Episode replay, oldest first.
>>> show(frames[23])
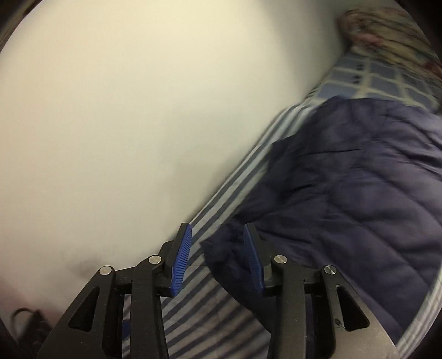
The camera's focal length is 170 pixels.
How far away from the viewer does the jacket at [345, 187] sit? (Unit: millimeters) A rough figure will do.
194 millimeters
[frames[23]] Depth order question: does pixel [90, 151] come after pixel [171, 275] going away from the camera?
yep
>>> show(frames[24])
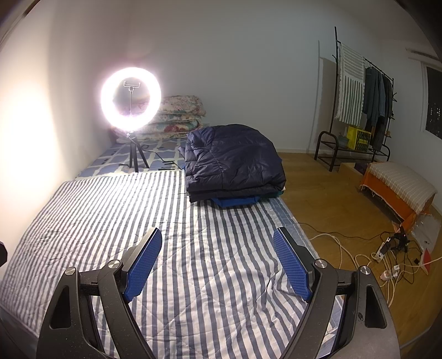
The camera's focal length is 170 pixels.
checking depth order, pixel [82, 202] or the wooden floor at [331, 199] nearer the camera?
pixel [82, 202]
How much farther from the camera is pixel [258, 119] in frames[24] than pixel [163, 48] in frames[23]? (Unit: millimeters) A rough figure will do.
1493 millimeters
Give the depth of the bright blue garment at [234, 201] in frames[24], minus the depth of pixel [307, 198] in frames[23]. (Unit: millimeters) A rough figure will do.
238 millimeters
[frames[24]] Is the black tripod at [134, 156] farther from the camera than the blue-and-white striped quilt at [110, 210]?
yep
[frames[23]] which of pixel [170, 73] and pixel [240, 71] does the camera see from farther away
pixel [240, 71]
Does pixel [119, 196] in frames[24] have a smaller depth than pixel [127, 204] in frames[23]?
nope
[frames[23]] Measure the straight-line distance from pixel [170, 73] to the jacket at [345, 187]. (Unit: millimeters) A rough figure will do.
332 millimeters
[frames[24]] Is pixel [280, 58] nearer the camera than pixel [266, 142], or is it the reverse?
pixel [266, 142]
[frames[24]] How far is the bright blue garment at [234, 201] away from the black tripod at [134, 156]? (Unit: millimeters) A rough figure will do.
490 millimeters
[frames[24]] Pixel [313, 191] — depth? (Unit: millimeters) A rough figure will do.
1175 millimeters
